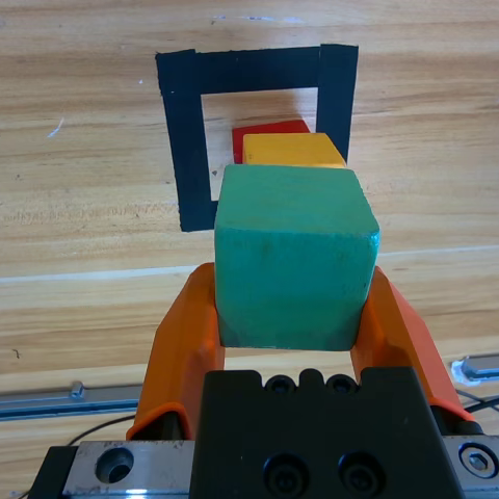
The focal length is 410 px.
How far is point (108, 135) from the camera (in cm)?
22.3
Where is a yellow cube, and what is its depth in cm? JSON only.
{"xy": [285, 150], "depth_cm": 16.6}
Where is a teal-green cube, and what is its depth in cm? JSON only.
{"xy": [296, 229], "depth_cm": 9.6}
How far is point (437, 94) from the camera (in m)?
0.22
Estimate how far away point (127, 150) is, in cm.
22.8
